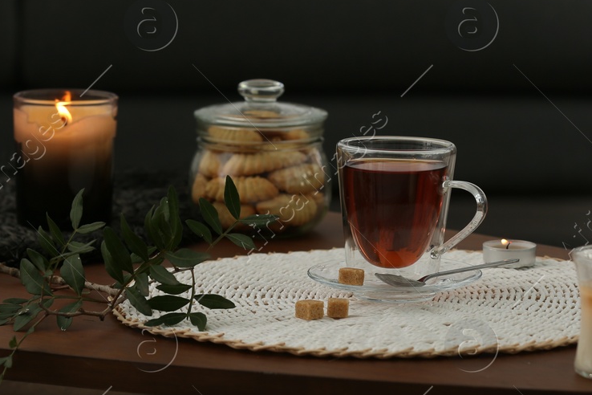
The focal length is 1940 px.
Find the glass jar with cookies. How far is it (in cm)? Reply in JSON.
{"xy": [264, 157], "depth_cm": 175.0}
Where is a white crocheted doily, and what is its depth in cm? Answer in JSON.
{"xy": [377, 322], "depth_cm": 139.7}
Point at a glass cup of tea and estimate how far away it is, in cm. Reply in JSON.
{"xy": [400, 202], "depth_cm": 150.0}
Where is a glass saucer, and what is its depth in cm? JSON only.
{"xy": [395, 291], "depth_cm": 148.0}
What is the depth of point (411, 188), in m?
1.498
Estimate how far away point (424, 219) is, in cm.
151.0
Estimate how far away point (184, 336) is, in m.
1.362
